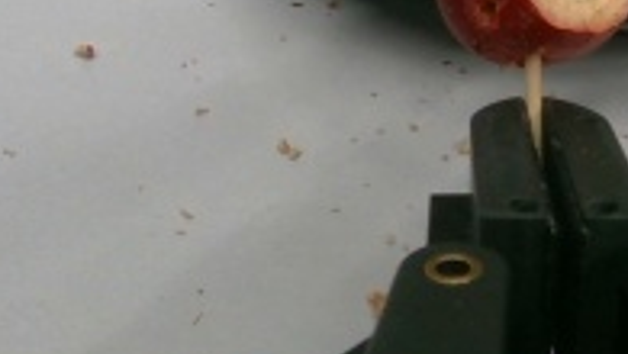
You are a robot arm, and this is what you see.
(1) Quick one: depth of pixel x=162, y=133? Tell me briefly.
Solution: The depth is 16 centimetres.
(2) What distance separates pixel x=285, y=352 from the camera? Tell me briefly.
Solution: Pixel x=285, y=352 sits about 13 centimetres away.
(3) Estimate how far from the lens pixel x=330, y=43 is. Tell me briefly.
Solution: Somewhere near 17 centimetres.
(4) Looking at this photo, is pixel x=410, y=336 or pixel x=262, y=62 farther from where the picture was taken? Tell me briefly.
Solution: Pixel x=262, y=62 is the farther one.
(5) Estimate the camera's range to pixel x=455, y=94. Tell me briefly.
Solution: Maybe 16 centimetres.
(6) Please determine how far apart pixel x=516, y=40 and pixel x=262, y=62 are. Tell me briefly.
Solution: Best guess: 9 centimetres.
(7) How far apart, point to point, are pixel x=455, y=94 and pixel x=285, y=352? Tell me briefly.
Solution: Close to 7 centimetres.
